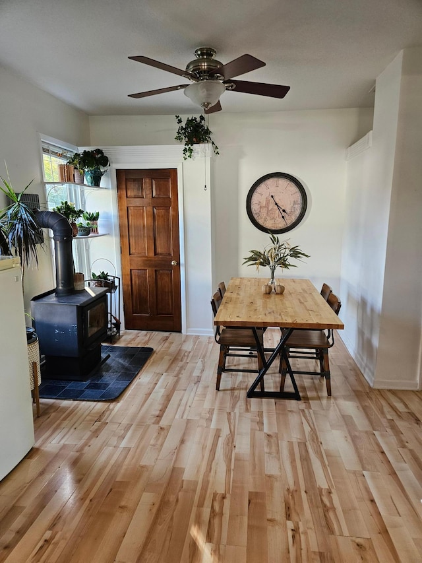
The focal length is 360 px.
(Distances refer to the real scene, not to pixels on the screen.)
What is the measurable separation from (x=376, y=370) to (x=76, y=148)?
3911 millimetres

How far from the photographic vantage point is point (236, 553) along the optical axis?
1623 millimetres

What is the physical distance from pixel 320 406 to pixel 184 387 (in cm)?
114

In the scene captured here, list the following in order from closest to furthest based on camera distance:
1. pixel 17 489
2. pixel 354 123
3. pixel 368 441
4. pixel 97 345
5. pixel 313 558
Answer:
1. pixel 313 558
2. pixel 17 489
3. pixel 368 441
4. pixel 97 345
5. pixel 354 123

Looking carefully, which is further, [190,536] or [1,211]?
[1,211]

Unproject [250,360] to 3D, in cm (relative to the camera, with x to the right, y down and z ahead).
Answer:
(40, 80, 367)

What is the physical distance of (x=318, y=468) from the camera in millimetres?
2148

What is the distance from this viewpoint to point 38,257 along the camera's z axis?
347cm

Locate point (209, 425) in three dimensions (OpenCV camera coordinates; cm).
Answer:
(-1, 103, 259)

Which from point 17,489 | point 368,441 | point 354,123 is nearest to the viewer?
point 17,489

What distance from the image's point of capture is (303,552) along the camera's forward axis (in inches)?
64.1

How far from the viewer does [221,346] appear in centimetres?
317

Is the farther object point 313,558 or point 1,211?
point 1,211

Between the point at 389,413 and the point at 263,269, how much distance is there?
2420 mm

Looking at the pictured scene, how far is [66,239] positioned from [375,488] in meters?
2.93

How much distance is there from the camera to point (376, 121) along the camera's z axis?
3221mm

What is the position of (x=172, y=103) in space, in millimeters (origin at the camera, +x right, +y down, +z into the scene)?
(-416, -1919, 3900)

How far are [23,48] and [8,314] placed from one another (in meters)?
1.92

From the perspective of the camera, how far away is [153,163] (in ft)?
13.9

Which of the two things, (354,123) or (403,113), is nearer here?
(403,113)

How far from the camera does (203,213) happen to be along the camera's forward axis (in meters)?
4.26

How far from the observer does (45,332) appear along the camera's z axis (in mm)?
3148

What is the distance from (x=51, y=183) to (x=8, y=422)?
2.33 meters
